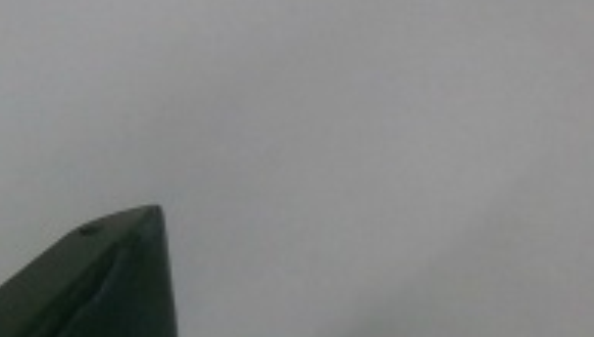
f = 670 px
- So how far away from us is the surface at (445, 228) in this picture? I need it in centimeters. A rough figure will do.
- Approximately 16 cm.
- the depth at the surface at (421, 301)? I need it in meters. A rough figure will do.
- 0.15 m or so.
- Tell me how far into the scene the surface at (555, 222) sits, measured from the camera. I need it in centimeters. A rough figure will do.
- About 16 cm from the camera.
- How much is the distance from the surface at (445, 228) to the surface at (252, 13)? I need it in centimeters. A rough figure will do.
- Roughly 9 cm in a straight line.
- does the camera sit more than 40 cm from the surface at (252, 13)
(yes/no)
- no
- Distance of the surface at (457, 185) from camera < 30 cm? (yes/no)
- yes
